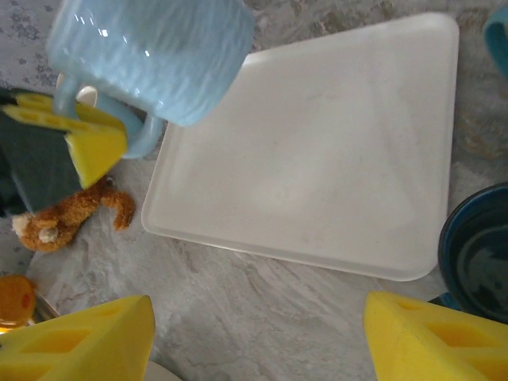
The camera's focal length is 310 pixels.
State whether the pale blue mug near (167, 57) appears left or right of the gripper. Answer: Left.
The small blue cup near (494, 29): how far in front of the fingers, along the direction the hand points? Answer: 17.5 cm.
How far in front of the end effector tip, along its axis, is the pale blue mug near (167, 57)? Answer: 10.0 cm.
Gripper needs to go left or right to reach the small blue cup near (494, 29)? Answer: Right.
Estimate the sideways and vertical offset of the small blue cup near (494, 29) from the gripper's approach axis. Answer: Right by 16.9 cm / up by 8.2 cm.
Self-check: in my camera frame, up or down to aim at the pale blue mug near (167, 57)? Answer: Up.
